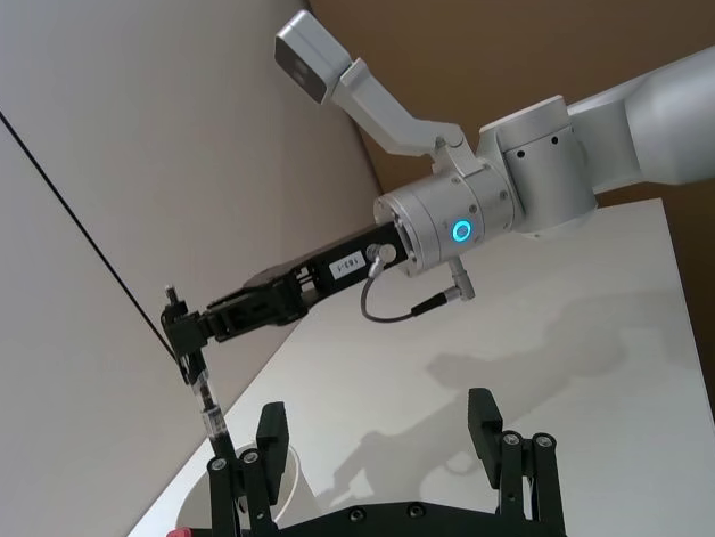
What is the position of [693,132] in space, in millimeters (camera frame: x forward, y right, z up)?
(260, 198, 80)

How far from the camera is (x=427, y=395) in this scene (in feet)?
1.50

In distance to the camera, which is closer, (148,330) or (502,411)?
(502,411)

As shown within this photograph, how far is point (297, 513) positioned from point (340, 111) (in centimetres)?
74.9

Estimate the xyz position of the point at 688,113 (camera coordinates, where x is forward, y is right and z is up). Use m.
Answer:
(0.259, 0.194, 0.091)

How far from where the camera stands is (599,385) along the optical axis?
15.09 inches

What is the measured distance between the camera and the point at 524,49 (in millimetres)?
664

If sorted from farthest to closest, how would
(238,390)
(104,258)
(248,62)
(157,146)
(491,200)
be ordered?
(248,62)
(238,390)
(157,146)
(104,258)
(491,200)

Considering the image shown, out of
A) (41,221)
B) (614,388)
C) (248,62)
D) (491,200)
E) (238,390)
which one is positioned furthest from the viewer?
(248,62)

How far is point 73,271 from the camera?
17.26 inches

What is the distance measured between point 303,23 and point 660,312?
409mm

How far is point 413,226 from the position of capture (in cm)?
26.6

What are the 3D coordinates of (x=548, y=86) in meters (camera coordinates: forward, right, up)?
(0.677, 0.291, 0.278)

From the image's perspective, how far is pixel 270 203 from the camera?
0.68 meters

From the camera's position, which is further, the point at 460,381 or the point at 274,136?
the point at 274,136

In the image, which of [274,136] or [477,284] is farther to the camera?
[274,136]

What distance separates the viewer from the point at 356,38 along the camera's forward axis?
77.2cm

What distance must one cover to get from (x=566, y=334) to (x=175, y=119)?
1.696 feet

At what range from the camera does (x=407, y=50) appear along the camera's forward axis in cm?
74.4

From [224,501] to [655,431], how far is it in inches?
12.81

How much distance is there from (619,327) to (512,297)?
0.14m

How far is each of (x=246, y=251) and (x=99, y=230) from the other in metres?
0.20

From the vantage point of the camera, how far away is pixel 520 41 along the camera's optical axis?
2.166ft
